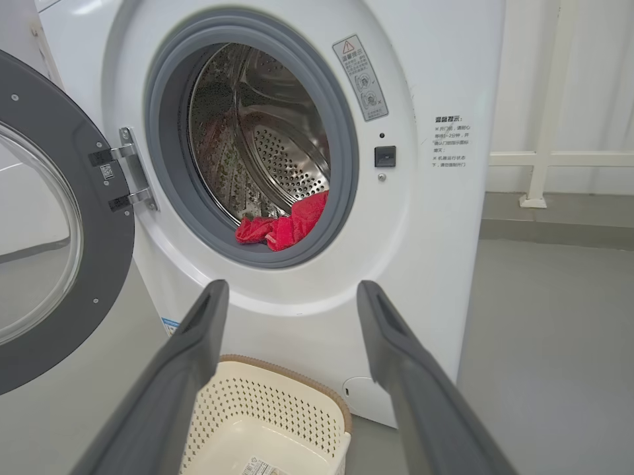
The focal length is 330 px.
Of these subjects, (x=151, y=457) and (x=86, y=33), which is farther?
(x=86, y=33)

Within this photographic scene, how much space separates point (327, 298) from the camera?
0.467 metres

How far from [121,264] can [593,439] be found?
31.45 inches

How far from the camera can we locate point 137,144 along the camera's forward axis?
49.0cm

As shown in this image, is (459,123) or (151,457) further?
(459,123)

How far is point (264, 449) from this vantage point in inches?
20.62

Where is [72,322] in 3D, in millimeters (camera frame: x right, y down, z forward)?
(-362, 124, 431)

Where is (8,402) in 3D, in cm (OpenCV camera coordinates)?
(-70.7, 37.6, 62.4)

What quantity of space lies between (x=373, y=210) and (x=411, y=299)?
0.382 feet

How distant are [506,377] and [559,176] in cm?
84.3

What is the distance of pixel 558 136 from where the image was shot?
1095mm

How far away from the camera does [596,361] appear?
0.641m

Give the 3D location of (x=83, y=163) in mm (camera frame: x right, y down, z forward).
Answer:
(-332, -107, 433)

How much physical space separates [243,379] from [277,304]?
0.528ft

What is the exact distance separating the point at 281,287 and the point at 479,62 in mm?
361

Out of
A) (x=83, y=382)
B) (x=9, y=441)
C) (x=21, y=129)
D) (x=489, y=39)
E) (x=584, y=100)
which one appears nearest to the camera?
(x=489, y=39)

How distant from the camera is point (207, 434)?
535 millimetres

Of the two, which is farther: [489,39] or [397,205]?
[397,205]

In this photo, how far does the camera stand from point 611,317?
0.740 m

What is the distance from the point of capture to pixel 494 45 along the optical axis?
0.270 meters

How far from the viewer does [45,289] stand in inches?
15.92

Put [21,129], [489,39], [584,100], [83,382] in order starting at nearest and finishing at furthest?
[489,39], [21,129], [83,382], [584,100]

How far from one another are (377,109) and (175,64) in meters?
0.262
